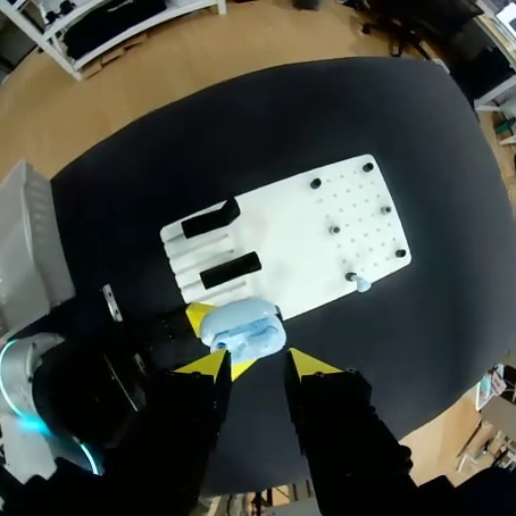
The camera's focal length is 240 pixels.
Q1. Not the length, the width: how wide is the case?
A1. 5.0 centimetres

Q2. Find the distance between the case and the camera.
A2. 14.4 centimetres

